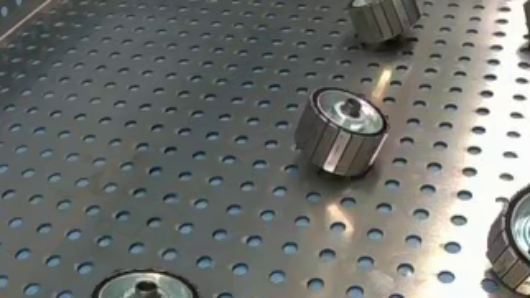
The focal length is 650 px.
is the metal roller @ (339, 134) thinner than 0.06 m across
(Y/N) Y
